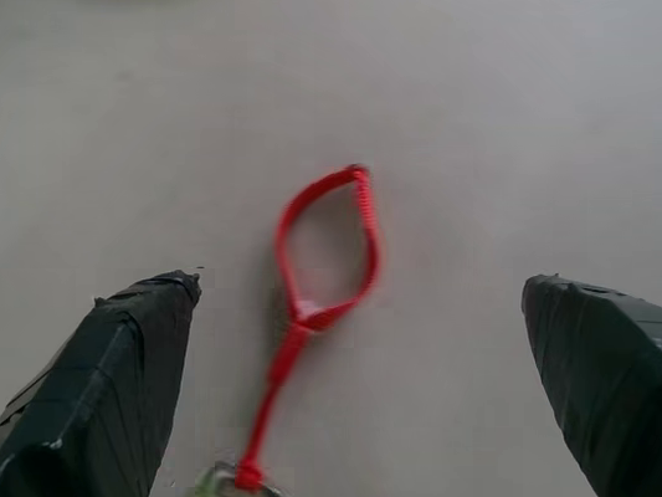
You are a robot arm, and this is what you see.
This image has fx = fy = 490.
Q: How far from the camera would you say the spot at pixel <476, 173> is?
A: Approx. 6.0 inches
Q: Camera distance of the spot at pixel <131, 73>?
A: Approx. 6.6 inches
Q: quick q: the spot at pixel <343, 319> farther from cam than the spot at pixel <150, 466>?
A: Yes
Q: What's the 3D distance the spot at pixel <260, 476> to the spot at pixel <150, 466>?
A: Approx. 2.4 inches
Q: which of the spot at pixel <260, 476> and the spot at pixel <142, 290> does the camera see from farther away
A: The spot at pixel <260, 476>
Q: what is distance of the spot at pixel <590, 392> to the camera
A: Approx. 3.1 inches
